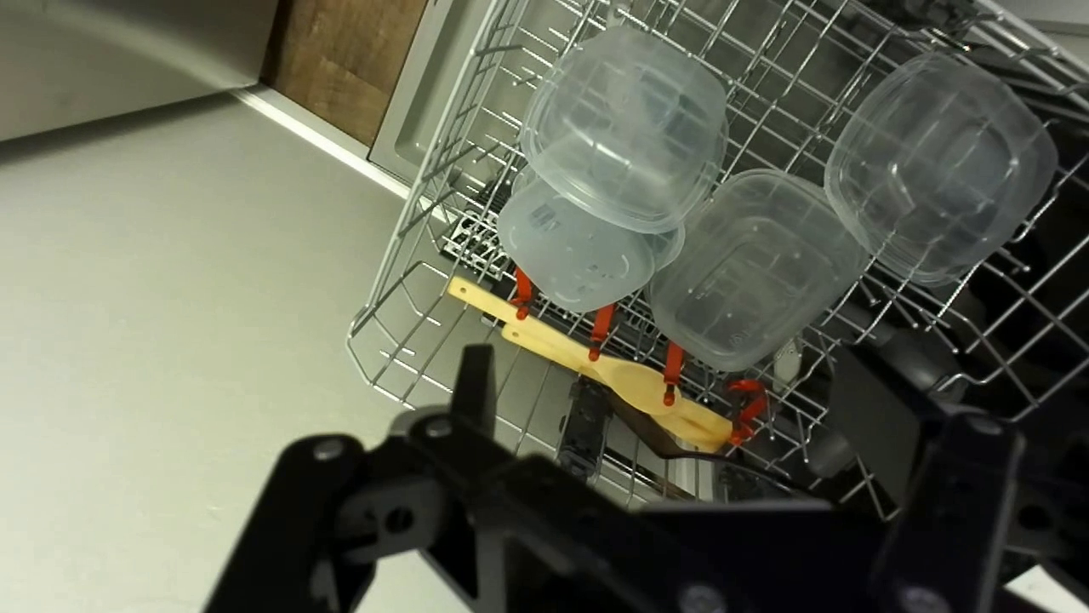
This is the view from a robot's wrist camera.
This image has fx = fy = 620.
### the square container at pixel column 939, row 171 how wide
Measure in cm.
15.8 centimeters

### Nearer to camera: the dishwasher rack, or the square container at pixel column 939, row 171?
the square container

